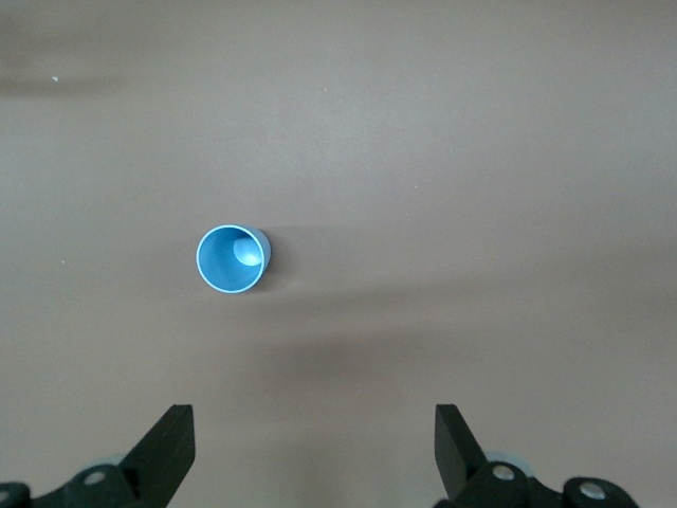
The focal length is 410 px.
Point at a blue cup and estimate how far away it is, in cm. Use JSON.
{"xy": [234, 259], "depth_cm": 56.5}
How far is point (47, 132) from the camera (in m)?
0.550
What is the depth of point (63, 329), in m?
0.594
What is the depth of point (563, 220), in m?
0.567
